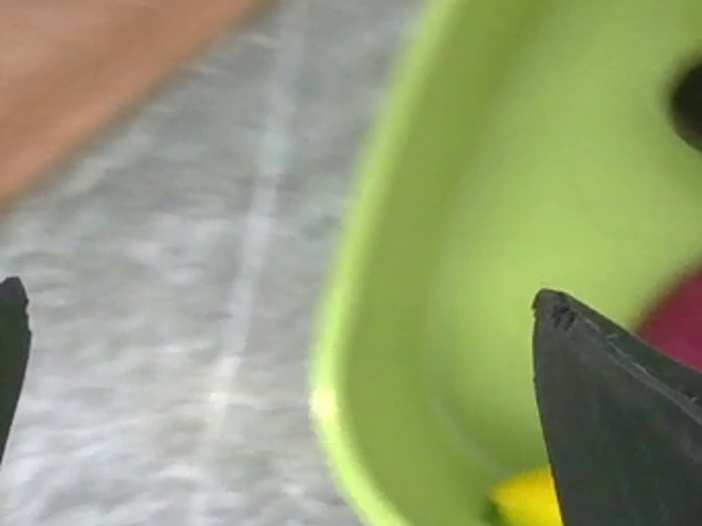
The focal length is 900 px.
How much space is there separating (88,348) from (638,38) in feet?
0.83

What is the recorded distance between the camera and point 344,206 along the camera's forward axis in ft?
1.19

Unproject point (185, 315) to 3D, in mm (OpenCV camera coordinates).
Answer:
(-68, 21, 365)

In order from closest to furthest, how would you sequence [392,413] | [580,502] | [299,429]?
[580,502] < [392,413] < [299,429]

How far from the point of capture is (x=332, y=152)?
0.36 m

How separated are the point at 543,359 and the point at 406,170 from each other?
15.6cm

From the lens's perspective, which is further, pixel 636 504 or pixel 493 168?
pixel 493 168

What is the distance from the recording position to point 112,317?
1.212ft

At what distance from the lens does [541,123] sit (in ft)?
1.15

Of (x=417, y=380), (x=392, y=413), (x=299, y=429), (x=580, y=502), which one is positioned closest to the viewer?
(x=580, y=502)

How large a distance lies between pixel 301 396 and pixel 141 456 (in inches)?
2.71

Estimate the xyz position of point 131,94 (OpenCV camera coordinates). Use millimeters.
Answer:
(-93, -71, 369)

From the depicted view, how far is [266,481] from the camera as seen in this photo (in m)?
0.35

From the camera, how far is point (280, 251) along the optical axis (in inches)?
14.30

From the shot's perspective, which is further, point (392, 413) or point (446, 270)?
point (446, 270)

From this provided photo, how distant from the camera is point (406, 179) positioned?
0.29m

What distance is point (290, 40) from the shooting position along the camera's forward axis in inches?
14.70

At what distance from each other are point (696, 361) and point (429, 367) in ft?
0.30

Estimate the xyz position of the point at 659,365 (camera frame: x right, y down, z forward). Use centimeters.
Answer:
(3.7, 1.2, 11.0)

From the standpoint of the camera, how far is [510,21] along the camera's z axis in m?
0.33

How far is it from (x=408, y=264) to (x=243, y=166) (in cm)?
9.4

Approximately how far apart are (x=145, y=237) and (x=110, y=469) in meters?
0.09
